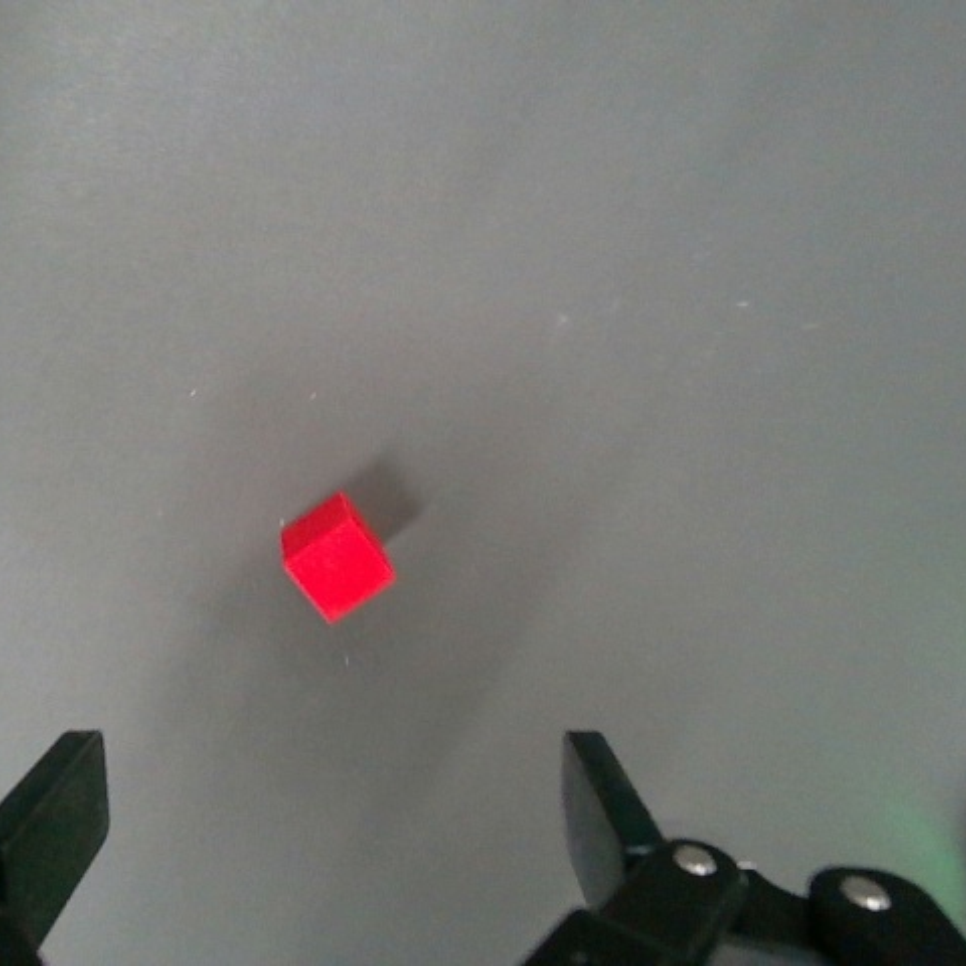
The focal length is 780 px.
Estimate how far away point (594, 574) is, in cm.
38.1
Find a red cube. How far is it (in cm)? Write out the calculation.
Position in the image: (335, 558)
Edge pixels: (306, 516), (363, 601)
Size in the image = sqrt((363 - 306)^2 + (601 - 516)^2) = 102 px
True size: about 4.5 cm
Distance = focal length * true size / size in the image = 780 * 4.5 / 102 = 34.4 cm
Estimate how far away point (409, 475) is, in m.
0.353
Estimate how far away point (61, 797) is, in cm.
13.1
